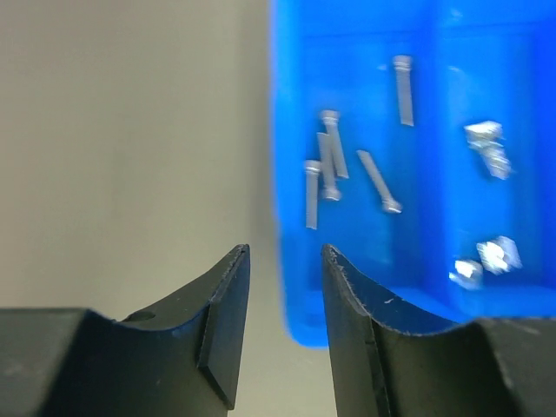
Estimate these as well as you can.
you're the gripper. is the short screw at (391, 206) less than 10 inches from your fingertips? Yep.
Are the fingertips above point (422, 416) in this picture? Yep.
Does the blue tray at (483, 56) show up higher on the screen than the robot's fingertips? Yep.
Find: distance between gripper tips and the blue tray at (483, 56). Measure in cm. The fingertips are 21.0 centimetres from the blue tray at (483, 56).
